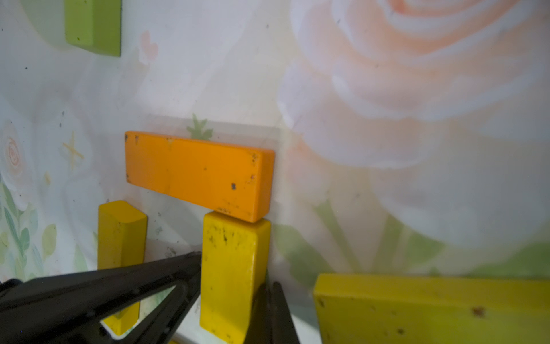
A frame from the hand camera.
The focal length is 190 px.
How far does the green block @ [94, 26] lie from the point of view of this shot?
10.8 cm

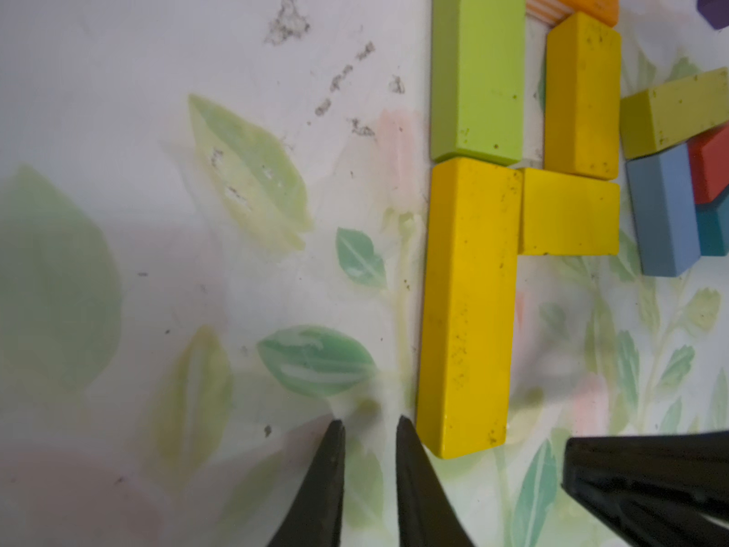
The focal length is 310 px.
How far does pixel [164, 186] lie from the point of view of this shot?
7.7 cm

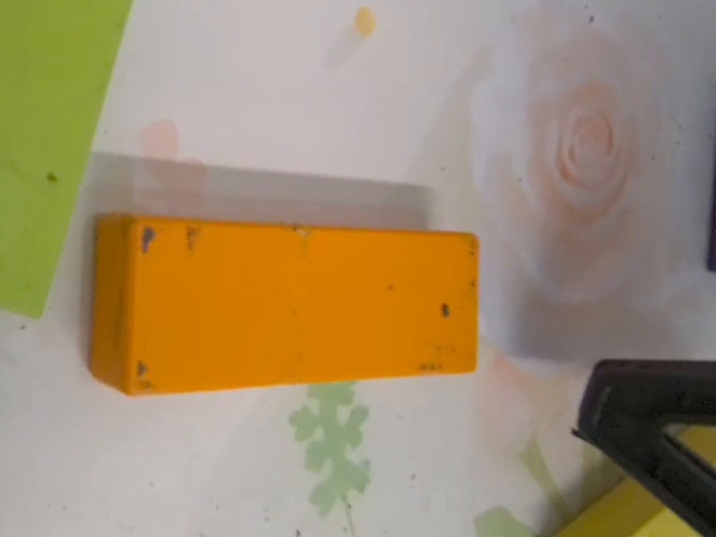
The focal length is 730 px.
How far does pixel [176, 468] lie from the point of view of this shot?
13.7 cm

